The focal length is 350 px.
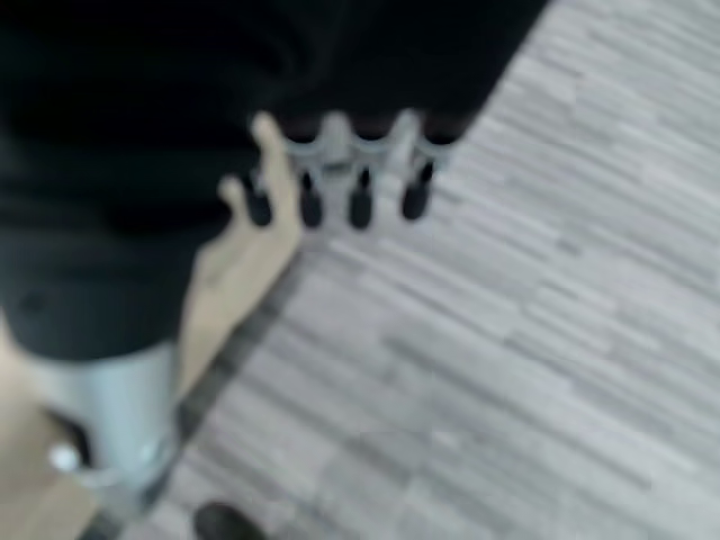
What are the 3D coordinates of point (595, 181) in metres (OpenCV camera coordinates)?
(0.610, -0.255, 0.860)

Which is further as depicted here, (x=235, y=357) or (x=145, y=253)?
(x=235, y=357)

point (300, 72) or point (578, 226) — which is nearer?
point (300, 72)

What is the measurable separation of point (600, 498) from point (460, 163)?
0.709m

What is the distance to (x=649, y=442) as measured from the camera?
2.023ft

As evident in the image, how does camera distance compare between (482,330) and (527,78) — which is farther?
(527,78)

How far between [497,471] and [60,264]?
65.9 centimetres

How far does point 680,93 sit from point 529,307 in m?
0.913

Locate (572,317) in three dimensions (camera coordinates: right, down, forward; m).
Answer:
(0.454, 0.061, 0.707)

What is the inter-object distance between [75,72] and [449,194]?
2.650ft

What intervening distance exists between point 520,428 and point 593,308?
0.301 metres

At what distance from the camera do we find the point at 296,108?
0.084m

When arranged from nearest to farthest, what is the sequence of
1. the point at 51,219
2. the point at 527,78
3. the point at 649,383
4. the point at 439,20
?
the point at 439,20
the point at 51,219
the point at 649,383
the point at 527,78

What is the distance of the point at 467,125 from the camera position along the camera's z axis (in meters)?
0.088

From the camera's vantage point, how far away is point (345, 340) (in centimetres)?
65.6

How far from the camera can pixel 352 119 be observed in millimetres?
97

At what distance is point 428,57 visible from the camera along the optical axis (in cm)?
7.1

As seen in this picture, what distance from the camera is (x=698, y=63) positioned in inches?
43.00

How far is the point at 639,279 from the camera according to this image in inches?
29.78

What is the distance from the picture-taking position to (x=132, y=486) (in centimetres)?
20.8

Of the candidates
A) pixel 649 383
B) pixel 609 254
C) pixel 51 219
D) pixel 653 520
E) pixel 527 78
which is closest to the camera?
pixel 51 219

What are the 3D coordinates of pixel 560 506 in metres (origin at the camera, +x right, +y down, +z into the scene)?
(0.348, 0.352, 0.569)

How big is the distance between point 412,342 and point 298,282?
247 mm
